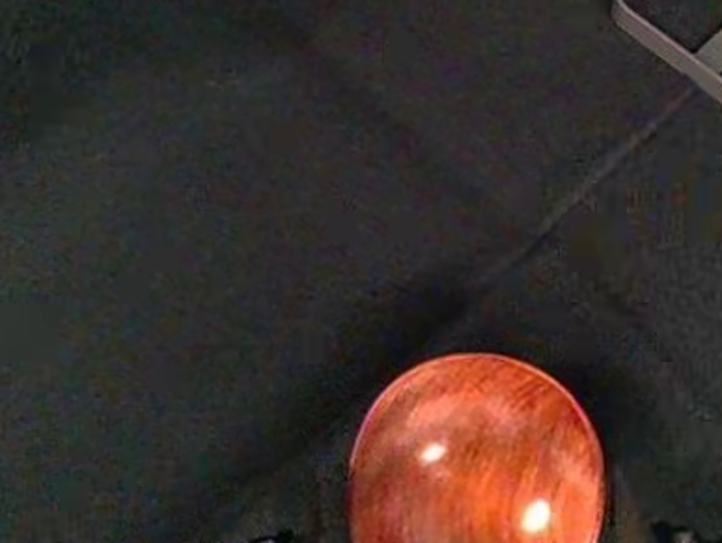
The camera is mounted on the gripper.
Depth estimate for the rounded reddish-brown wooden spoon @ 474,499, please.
16.8cm

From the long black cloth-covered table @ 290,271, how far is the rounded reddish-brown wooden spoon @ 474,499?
9.0cm

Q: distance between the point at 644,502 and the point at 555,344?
4.7cm

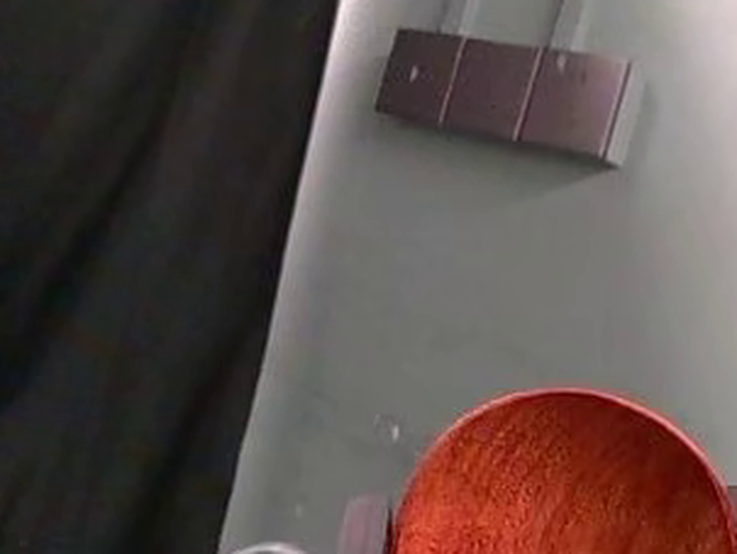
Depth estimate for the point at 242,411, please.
94.5cm

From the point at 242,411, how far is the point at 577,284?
34.2cm

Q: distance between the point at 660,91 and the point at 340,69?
33.4cm

